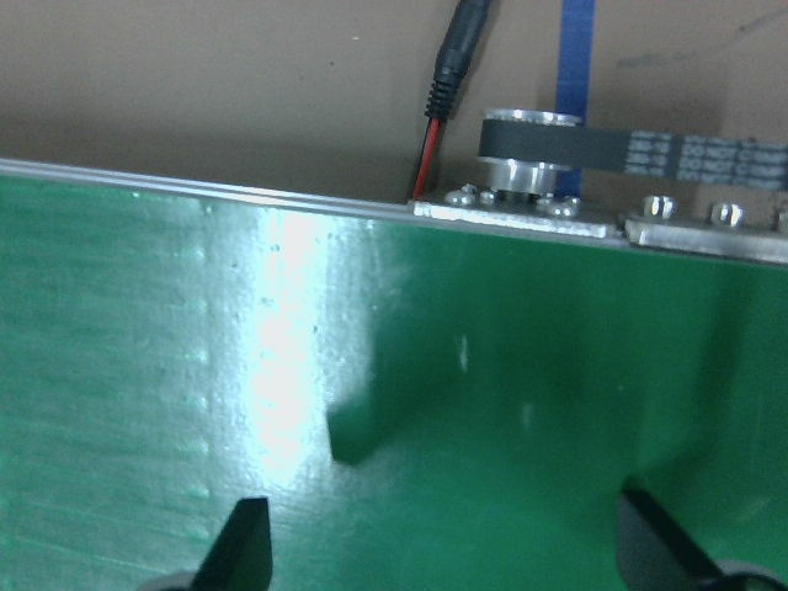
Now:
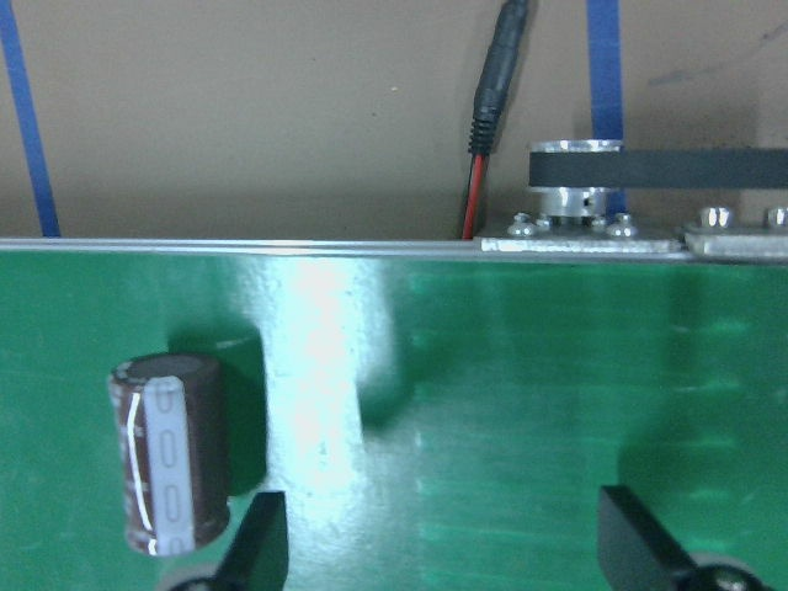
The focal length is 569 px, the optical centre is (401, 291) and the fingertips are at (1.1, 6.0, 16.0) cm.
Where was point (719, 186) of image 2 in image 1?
[667, 174]
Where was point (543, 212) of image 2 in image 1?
[492, 185]
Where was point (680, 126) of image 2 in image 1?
[644, 112]
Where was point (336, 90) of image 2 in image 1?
[295, 33]
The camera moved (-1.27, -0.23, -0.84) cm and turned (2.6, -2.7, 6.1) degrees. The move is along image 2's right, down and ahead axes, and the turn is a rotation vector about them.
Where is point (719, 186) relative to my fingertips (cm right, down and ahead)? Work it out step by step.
In image 1: (667, 174)
Lens distortion: small
Corrected for the turn = (667, 174) rotated by (-2.6, 2.7, -6.1) degrees = (685, 169)
Disparity in x = 685 - 719 = -34 px
Pixels from centre = 685 - 401 = 284 px
Depth = (focal length * move right - pixels from centre * move ahead) / disparity = (569 * (-1.27) - 284 * (-0.84)) / (-34) = (-722.63 - (-238.56)) / (-34) = -484.07 / (-34) = 14.2 cm
Right of the camera = (x - centre x) * depth / focal length = (719 - 401) * 14.2 / 569 = 7.9 cm
Down from the camera = (y - centre y) * depth / focal length = (186 - 291) * 14.2 / 569 = -2.6 cm
From the fingertips = (right, down, depth) - fingertips = (7.9, -2.6, 14.2) - (1.1, 6.0, 16.0) = (6.8, -8.6, -1.8) cm
If I closed now, would that point be between the fingertips? no
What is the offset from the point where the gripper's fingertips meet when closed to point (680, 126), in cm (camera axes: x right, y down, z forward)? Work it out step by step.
In image 1: (644, 112)
Lens distortion: small
Corrected for the turn = (644, 112) rotated by (-2.6, 2.7, -6.1) degrees = (653, 110)
Disparity in x = 653 - 680 = -27 px
Pixels from centre = 653 - 401 = 252 px
Depth = (focal length * move right - pixels from centre * move ahead) / disparity = (569 * (-1.27) - 252 * (-0.84)) / (-27) = (-722.63 - (-211.68)) / (-27) = -510.95 / (-27) = 18.9 cm
Right of the camera = (x - centre x) * depth / focal length = (680 - 401) * 18.9 / 569 = 9.3 cm
Down from the camera = (y - centre y) * depth / focal length = (126 - 291) * 18.9 / 569 = -5.5 cm
From the fingertips = (right, down, depth) - fingertips = (9.3, -5.5, 18.9) - (1.1, 6.0, 16.0) = (8.2, -11.5, 2.9) cm
If I closed now, would that point be between the fingertips? no
